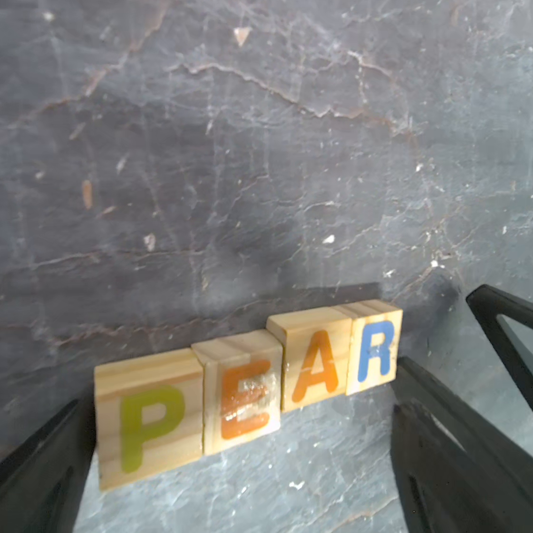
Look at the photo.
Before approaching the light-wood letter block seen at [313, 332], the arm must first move 1 inch right and 0 inches up.
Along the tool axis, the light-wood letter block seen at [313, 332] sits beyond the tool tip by 1 inch.
